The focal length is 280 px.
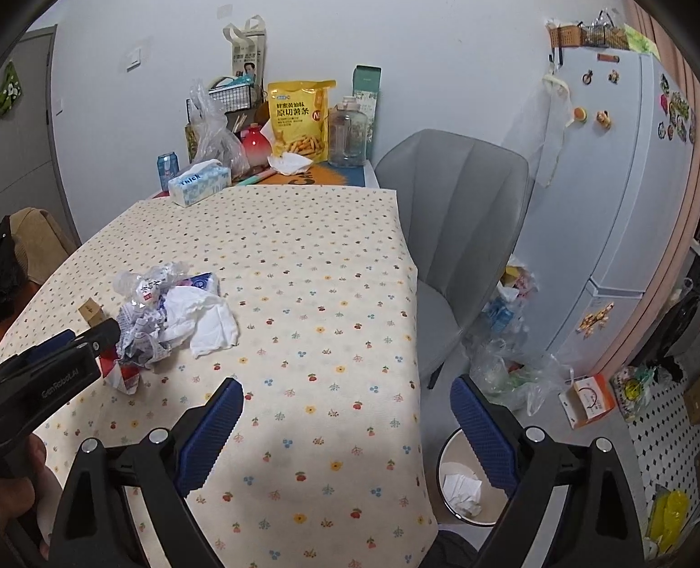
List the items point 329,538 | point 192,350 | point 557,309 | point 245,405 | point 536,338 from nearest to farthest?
point 329,538 → point 245,405 → point 192,350 → point 557,309 → point 536,338

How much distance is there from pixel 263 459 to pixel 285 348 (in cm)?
11.0

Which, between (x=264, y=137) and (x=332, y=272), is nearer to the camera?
(x=332, y=272)

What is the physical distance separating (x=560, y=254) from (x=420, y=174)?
2.108ft

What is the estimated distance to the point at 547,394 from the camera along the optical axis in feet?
2.424

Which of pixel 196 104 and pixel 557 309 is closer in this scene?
pixel 196 104

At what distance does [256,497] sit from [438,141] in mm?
911

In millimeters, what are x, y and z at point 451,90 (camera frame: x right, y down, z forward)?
(384, -739, 820)

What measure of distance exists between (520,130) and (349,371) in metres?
1.162

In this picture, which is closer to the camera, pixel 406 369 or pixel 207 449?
pixel 207 449

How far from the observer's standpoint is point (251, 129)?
0.728 metres

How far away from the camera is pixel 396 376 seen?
9.22 inches

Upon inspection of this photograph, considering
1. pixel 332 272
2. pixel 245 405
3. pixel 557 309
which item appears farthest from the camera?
pixel 557 309

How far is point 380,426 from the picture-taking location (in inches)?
7.68

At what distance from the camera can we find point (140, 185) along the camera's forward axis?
1.039m

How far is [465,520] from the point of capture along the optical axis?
33.8 centimetres

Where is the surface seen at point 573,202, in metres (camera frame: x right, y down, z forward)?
(0.823, -0.315, 0.749)

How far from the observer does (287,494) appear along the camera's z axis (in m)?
0.147

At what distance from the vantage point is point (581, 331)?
0.768 metres

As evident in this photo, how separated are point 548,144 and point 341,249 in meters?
1.026

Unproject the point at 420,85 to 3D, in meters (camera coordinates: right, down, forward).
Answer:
(0.264, -0.744, 0.820)

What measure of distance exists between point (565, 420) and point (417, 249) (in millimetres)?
1038

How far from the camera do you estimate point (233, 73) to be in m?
0.737
